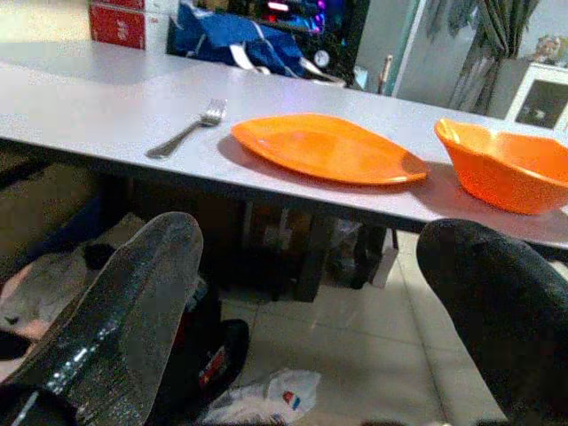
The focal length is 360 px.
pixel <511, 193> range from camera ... 344mm
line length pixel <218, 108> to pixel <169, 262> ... 439mm
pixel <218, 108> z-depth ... 485mm
